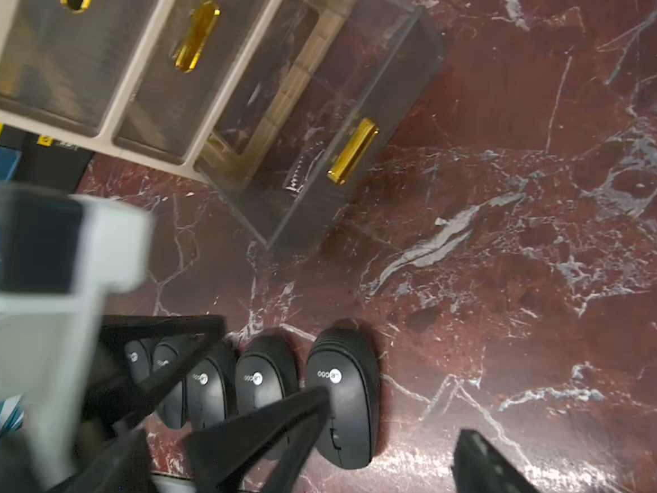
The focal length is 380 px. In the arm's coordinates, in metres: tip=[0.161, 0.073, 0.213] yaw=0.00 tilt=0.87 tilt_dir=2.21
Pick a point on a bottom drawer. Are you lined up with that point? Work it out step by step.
Bottom drawer: pixel (329, 93)
Spot straight below the gripper: (472, 364)
Offset right in the picture ~ -0.108 m
Offset up in the picture ~ 0.224 m
Picture right, in the arm's axes = (cos(yaw), sin(yaw)) = (cos(0.00), sin(0.00)) = (1.000, 0.000)
Picture up, in the arm's axes = (-sin(yaw), cos(yaw)) = (0.000, 1.000)
Move = offset right * picture right + offset up * picture up = -0.108 * (1.000, 0.000) + 0.224 * (0.000, 1.000) = (-0.108, 0.224) m
Target = tip + move = (0.161, 0.073) + (-0.108, 0.224) = (0.053, 0.297) m
Distance to move = sqrt((-0.108)**2 + 0.224**2) = 0.249 m
Lined up (within 0.02 m)? 0.249 >= 0.02, so no
